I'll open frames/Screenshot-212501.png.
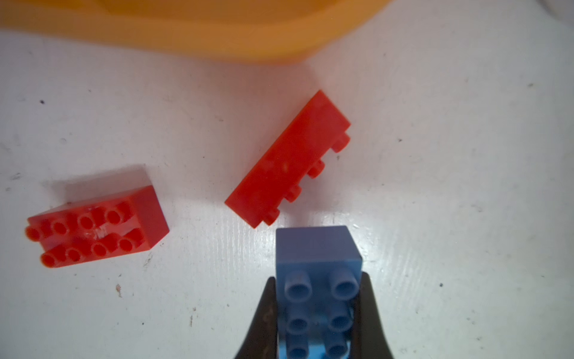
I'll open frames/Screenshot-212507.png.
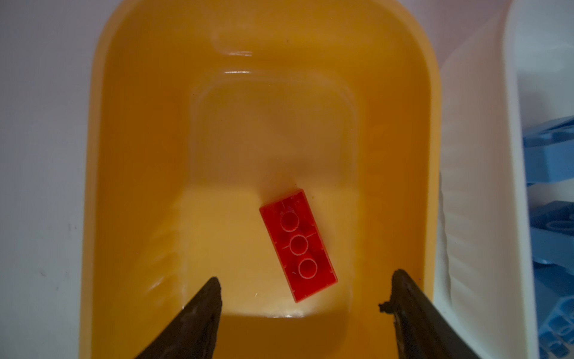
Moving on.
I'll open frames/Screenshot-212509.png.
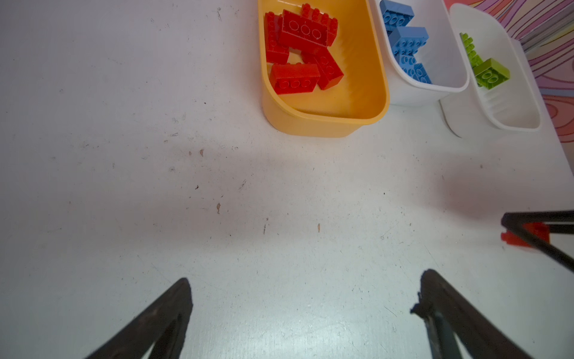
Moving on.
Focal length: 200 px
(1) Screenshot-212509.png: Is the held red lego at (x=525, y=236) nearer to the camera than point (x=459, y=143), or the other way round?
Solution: the held red lego at (x=525, y=236)
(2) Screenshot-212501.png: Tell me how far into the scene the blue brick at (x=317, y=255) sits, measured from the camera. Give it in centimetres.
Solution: approximately 7.6 cm
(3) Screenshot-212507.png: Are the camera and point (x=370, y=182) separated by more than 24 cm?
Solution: no
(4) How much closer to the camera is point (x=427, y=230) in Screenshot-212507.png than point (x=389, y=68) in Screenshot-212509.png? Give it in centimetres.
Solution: 19.0 cm
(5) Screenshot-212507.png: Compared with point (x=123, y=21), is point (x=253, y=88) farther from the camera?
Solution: yes
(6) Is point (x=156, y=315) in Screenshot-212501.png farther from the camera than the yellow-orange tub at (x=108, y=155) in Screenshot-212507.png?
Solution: yes
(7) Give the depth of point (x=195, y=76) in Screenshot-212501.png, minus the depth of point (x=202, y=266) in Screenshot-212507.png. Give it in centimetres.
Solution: -4.5 cm
